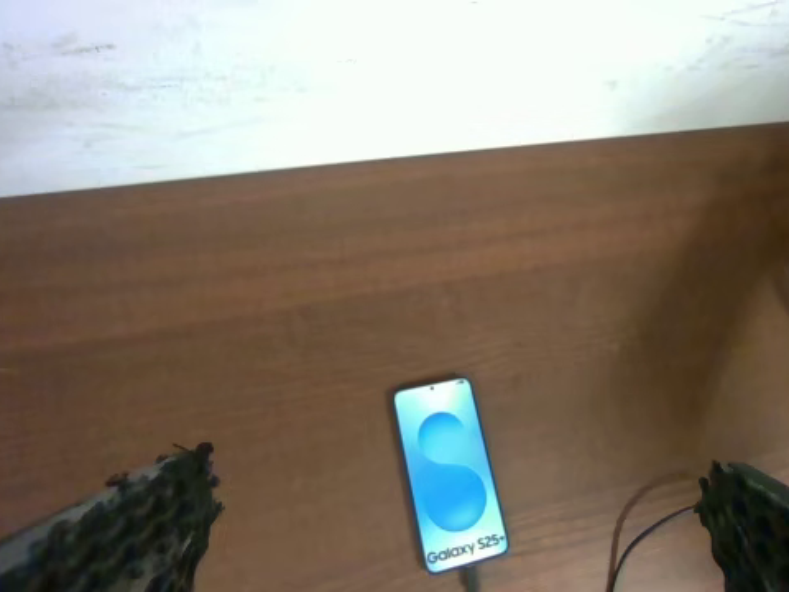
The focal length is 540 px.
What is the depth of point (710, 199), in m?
0.66
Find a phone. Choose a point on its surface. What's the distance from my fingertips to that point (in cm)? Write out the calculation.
Where the fingertips would meet: pixel (464, 486), depth ≈ 9.5 cm
Phone: pixel (438, 418), depth ≈ 48.9 cm
Ahead = object depth - fingertip depth = 48.9 - 9.5 = 39.4 cm
Right of the fingertips ≈ -2.8 cm
Down from the fingertips ≈ 7.7 cm
Distance = √(ahead² + right² + down²) = √(39.4² + (-2.8)² + 7.7²) = 40.2 cm
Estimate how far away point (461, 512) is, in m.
0.47
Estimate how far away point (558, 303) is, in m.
0.56
